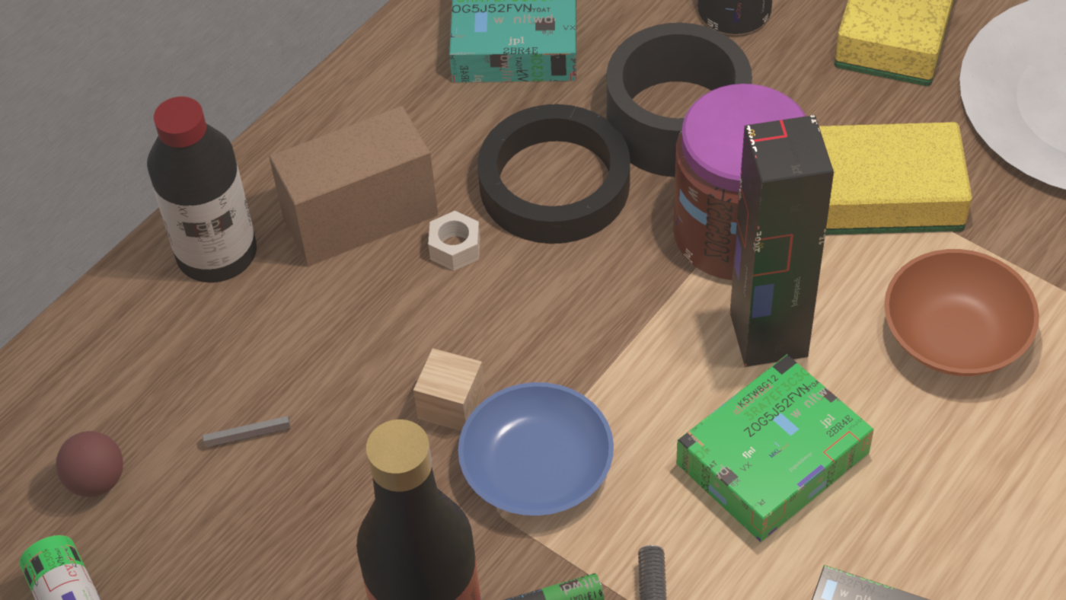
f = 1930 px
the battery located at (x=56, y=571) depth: 1111 millimetres
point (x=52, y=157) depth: 2554 millimetres
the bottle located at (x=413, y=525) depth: 950 millimetres
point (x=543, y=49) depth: 1340 millimetres
